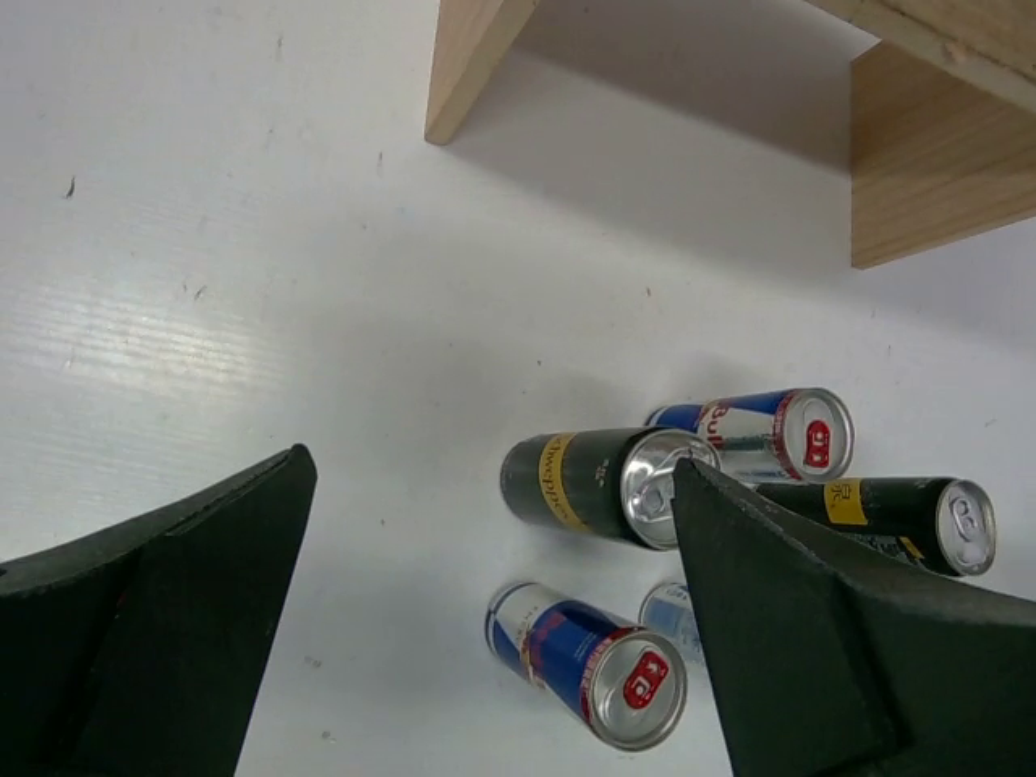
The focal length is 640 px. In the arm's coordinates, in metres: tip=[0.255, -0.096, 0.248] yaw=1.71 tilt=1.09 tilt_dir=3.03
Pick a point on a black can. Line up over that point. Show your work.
Black can: pixel (593, 483)
Going straight down, the gripper lands at: (331, 478)
Offset right in the image: about 0.097 m
Offset up in the image: about -0.001 m
Image right, in the arm's axes = (cos(yaw), sin(yaw)) = (cos(1.71), sin(1.71)) = (-0.139, 0.990)
Image up, in the arm's axes = (-sin(yaw), cos(yaw)) = (-0.990, -0.139)
Move = offset right * image right + offset up * image up = 0.097 * (-0.139, 0.990) + (-0.001) * (-0.990, -0.139) = (-0.012, 0.096) m
Target = tip + move = (0.255, -0.096) + (-0.012, 0.096) = (0.243, 0.000) m
Length of the move = sqrt((-0.012)^2 + 0.096^2) = 0.097 m
Lined up already (within 0.02 m)? 0.097 >= 0.02, so no
